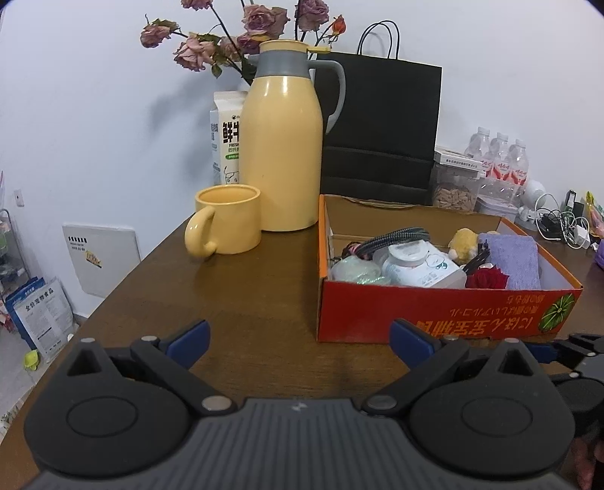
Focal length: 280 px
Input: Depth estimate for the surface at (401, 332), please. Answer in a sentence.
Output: The surface at (401, 332) has a depth from the camera of 5in.
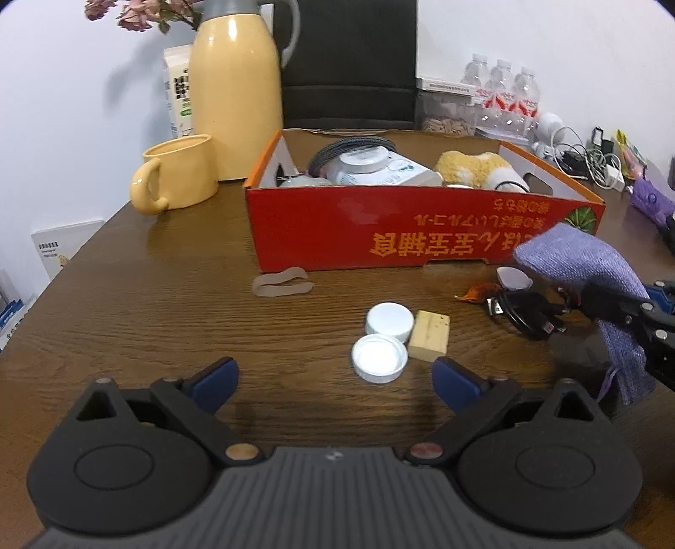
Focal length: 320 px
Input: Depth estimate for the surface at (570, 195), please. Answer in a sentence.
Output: The surface at (570, 195) has a depth from the camera of 10in.
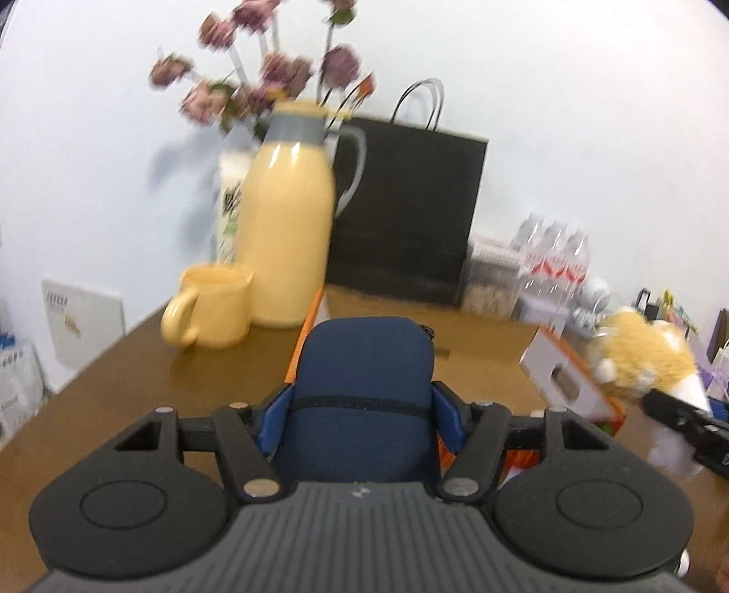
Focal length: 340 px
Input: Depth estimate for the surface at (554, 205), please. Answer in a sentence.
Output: The surface at (554, 205) has a depth from the camera of 25in.
